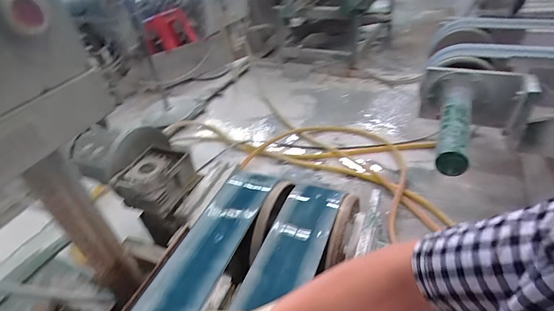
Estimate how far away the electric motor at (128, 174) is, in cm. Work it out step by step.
Edges: (80, 134), (180, 203)
Real span ≈ 29.7 cm
Apparent span = √((180 - 80)² + (203 - 134)²) = 121 px
Focal length ≈ 320 px
Depth = focal length · real span / apparent span = 320 · 29.7 / 121 = 78.5 cm
